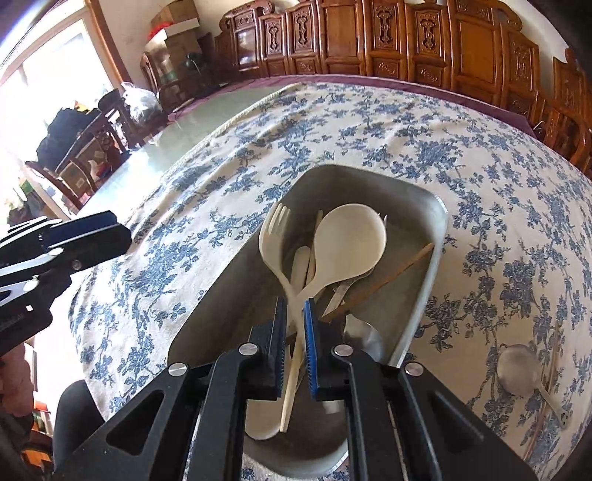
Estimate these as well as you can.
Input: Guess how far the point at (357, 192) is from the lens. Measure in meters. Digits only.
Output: 0.194
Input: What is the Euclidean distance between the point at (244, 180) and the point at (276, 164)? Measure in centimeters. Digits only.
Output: 5.0
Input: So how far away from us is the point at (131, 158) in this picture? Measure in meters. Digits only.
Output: 0.548
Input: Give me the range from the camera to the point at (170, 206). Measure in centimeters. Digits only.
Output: 30.2
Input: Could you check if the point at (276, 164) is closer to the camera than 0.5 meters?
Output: Yes.
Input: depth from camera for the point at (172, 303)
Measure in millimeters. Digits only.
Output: 204
